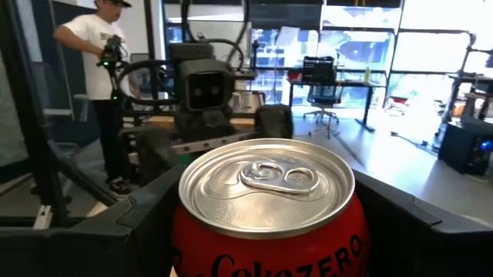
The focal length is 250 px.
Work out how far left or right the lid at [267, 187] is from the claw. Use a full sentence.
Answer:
Relative to the jaws, the side-to-side position of the lid at [267, 187] is 0.4 cm to the left.
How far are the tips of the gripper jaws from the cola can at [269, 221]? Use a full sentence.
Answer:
The separation between the fingertips and the cola can at [269, 221] measures 4.4 cm.
